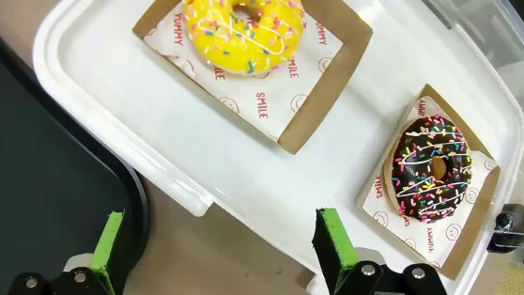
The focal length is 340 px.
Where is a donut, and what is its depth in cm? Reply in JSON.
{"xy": [243, 47], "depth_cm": 22.9}
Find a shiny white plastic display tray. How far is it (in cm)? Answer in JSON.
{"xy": [146, 110], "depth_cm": 23.6}
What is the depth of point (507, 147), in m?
0.31
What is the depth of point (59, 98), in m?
0.21
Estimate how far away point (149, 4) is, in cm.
24.3
